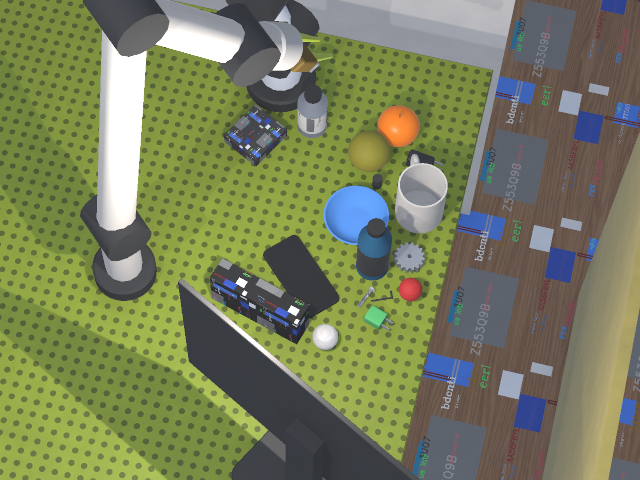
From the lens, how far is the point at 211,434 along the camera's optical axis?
2.927m

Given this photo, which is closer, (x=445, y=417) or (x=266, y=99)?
(x=266, y=99)

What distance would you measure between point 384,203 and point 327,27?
1.828ft

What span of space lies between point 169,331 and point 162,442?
0.194 metres

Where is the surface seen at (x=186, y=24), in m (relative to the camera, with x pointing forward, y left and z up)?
(2.417, 0.179, 0.289)

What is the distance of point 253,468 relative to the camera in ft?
9.495

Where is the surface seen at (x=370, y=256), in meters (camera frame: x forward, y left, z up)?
(2.959, -0.083, -0.027)

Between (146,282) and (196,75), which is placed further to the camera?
(196,75)

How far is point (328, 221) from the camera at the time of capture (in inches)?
120.82

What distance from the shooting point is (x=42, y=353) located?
9.781 ft

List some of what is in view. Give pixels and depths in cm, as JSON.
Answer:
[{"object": "bowl", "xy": [353, 212], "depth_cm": 309.5}, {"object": "phone", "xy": [301, 274], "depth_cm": 304.0}]

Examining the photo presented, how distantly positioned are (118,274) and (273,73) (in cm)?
43.5

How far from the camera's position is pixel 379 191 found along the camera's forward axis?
3117 millimetres

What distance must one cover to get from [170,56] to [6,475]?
2.673 feet

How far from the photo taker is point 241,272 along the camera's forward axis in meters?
2.950

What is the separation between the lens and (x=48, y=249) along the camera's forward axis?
3060 mm

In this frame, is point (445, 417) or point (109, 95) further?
point (445, 417)

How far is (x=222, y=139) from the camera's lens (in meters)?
3.155
